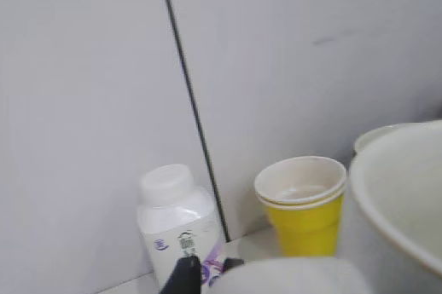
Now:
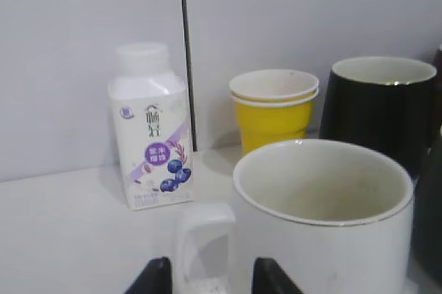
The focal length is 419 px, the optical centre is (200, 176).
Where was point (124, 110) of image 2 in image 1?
[157, 242]
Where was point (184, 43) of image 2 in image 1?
[201, 146]
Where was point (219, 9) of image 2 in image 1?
[230, 109]
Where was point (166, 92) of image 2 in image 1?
[197, 216]
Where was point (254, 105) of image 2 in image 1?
[285, 209]
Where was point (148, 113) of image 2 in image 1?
[182, 240]
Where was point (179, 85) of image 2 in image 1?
[208, 203]
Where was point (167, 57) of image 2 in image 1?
[191, 179]
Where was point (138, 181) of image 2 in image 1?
out of view
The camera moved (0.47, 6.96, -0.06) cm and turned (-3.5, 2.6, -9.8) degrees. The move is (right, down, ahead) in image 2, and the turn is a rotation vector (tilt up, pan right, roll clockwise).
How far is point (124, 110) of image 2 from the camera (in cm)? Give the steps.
In image 1: (157, 242)
Lens distortion: small
Corrected for the turn = (157, 242) rotated by (3.5, -2.6, 9.8) degrees = (130, 207)
Disparity in y = 207 - 110 = 97 px
Pixels from centre = 207 - 176 = 31 px
Depth = (focal length · move down - pixels from centre · move ahead) / disparity = (419 · 6.96 - 31 · (-0.06)) / 97 = (2916.24 - (-1.86)) / 97 = 2918.1 / 97 = 30.1 cm
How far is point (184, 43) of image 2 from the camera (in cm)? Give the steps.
In image 1: (201, 146)
Lens distortion: small
Corrected for the turn = (201, 146) rotated by (3.5, -2.6, 9.8) degrees = (189, 119)
Disparity in y = 119 - 43 = 76 px
Pixels from centre = 119 - 176 = -57 px
Depth = (focal length · move down - pixels from centre · move ahead) / disparity = (419 · 6.96 - (-57) · (-0.06)) / 76 = (2916.24 - 3.42) / 76 = 2912.82 / 76 = 38.3 cm
